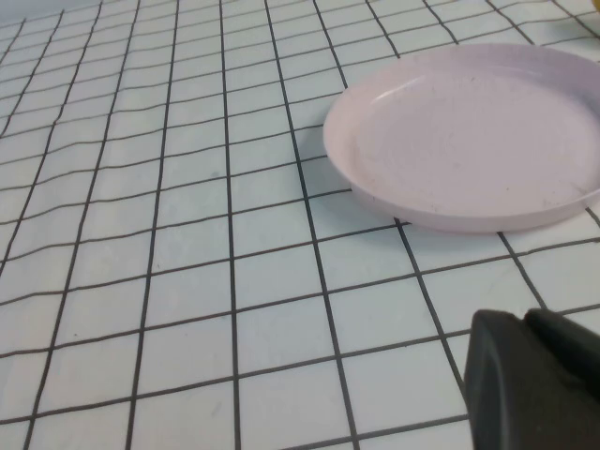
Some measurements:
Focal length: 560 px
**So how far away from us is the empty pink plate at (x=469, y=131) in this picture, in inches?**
14.3 inches

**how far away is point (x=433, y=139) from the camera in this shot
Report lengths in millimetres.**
366 millimetres

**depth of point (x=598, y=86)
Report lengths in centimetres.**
35.6 centimetres

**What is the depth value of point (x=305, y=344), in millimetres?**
272 millimetres

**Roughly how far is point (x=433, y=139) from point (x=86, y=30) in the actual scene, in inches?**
18.3 inches

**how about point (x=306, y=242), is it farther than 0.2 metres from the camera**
yes

